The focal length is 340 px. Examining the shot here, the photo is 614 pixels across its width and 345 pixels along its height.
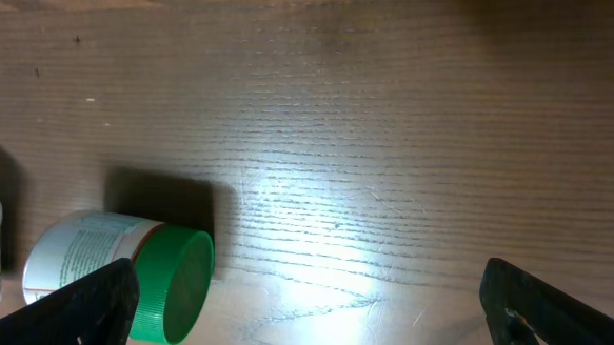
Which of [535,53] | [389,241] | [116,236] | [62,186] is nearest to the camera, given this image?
[535,53]

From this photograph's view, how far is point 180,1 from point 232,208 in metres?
0.125

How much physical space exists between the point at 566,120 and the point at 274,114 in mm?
154

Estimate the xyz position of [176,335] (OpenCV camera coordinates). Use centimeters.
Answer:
(-7.2, 9.0, 18.9)

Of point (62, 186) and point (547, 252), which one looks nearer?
point (547, 252)

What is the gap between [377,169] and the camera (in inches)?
7.81

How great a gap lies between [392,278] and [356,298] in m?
0.028

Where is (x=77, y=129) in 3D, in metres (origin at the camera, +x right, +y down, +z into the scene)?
(-0.150, -0.028, 0.220)

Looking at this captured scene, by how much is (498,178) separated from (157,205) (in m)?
0.211

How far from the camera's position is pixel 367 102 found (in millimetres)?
187

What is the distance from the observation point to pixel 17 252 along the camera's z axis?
0.863ft

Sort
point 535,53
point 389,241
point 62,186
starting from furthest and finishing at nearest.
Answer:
point 62,186 → point 389,241 → point 535,53

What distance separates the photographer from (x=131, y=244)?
18.4 centimetres

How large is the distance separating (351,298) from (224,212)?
0.332 feet

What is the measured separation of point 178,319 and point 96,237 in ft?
0.210

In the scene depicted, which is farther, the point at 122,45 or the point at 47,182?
the point at 47,182

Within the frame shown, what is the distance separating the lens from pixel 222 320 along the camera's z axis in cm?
25.3

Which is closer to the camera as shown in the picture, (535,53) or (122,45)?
(535,53)

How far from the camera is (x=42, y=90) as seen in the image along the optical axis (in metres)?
0.214

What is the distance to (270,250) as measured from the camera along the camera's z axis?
22.7 centimetres

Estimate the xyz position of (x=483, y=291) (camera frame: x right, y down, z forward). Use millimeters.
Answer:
(48, 32, 93)

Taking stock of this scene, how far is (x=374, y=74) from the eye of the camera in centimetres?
18.1

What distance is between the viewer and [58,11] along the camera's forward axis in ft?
0.642
